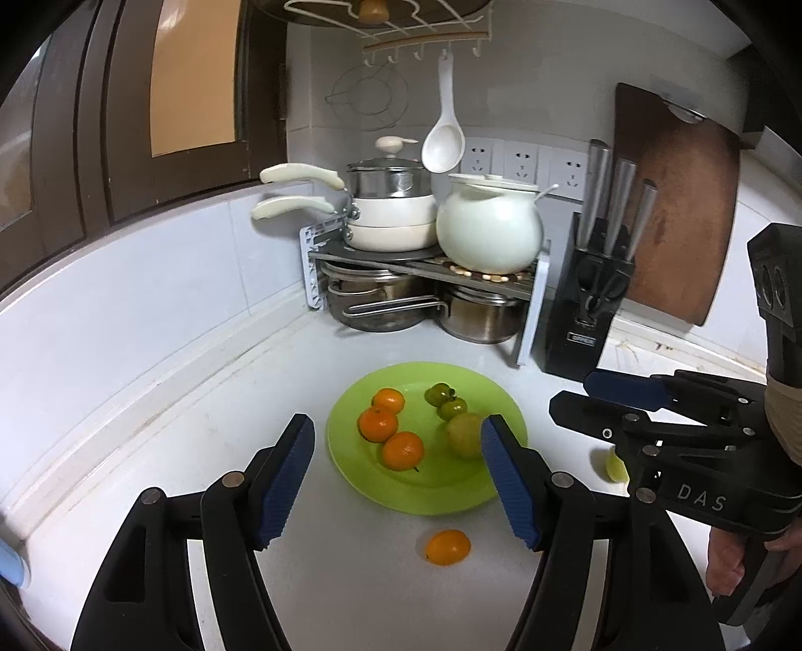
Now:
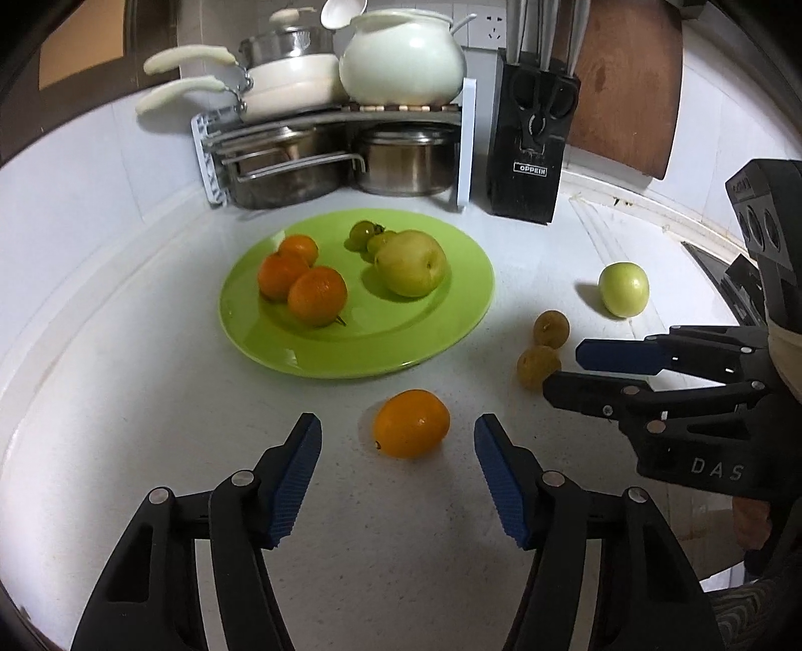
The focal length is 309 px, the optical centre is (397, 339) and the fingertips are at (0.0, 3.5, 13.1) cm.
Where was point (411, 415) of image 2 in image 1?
[449, 543]
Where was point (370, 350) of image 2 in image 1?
[432, 497]
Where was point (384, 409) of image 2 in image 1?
[434, 538]
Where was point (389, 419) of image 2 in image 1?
[435, 544]
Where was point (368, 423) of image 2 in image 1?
[422, 540]
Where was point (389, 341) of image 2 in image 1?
[446, 493]
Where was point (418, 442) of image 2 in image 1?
[450, 559]
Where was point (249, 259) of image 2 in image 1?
[348, 395]
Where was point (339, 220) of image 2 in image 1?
[422, 370]
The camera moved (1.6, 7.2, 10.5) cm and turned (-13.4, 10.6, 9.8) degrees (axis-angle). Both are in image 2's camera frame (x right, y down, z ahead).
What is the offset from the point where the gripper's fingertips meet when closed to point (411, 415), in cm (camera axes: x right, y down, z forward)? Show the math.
In image 1: (449, 543)
Lens distortion: too large to triangulate
Estimated depth ≈ 13.9 cm
Right of the camera = (x - centre x) · depth / focal length = (411 - 397) · 13.9 / 309 = 0.6 cm
Down from the camera = (y - centre y) · depth / focal length = (415 - 339) · 13.9 / 309 = 3.4 cm
Offset = (right, down, depth) - fingertips = (0.6, 3.4, 13.9) - (0.0, 3.5, 13.1) = (0.6, -0.1, 0.8) cm
Between the fingers? maybe
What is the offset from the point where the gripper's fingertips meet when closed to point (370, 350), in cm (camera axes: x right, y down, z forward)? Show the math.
In image 1: (432, 497)
Lens distortion: too large to triangulate
Estimated depth ≈ 18.5 cm
Right of the camera = (x - centre x) · depth / focal length = (370 - 397) · 18.5 / 309 = -1.6 cm
Down from the camera = (y - centre y) · depth / focal length = (350 - 339) · 18.5 / 309 = 0.7 cm
Offset = (right, down, depth) - fingertips = (-1.6, 0.7, 18.5) - (0.0, 3.5, 13.1) = (-1.6, -2.8, 5.4) cm
Between the fingers? no
